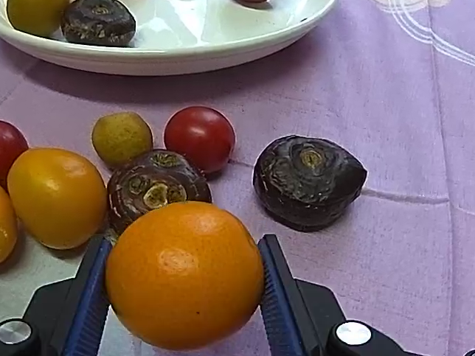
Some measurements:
**Question:** From this photo, how wide is the orange at pixel (184, 270)? Report lengths in centimeters. Format: JSON
**Answer:** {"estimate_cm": 3.7}

**Question:** Quick one: depth of the red tomato at pixel (201, 134)? Report lengths in centimeters. Format: JSON
**Answer:** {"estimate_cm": 19.3}

